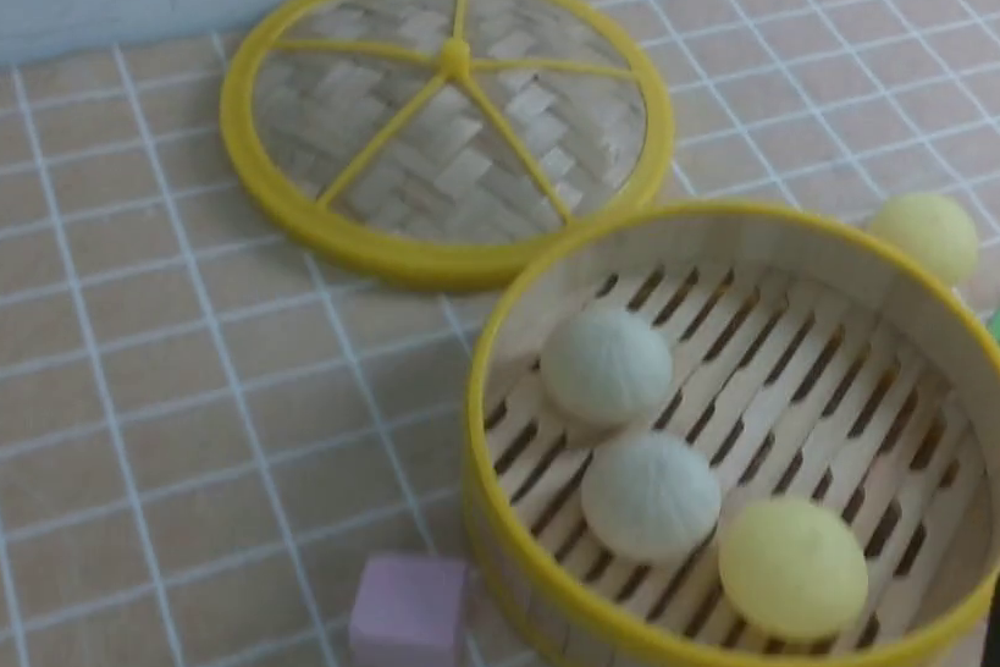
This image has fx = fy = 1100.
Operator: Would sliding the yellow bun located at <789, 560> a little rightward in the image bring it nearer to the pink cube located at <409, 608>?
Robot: no
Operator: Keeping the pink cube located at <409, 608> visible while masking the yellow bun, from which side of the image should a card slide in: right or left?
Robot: right
